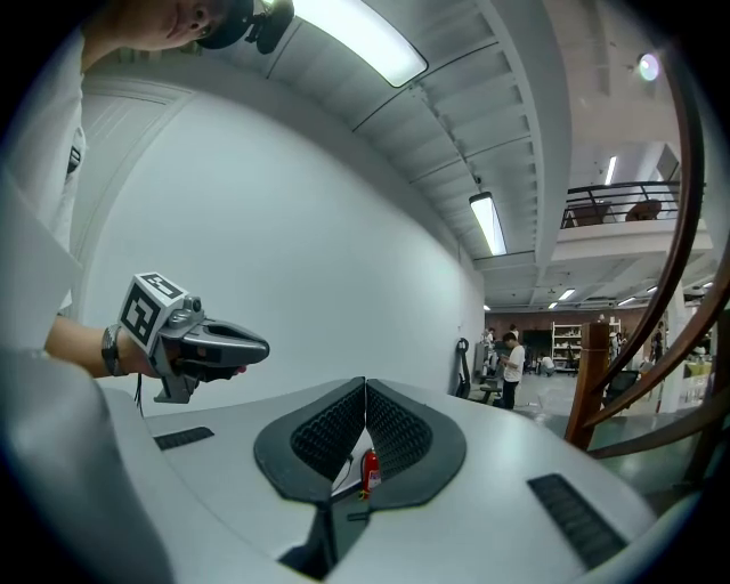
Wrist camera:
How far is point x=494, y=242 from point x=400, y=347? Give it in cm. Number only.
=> 160
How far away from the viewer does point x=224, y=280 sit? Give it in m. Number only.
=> 0.53
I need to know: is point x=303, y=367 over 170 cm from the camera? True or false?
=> false
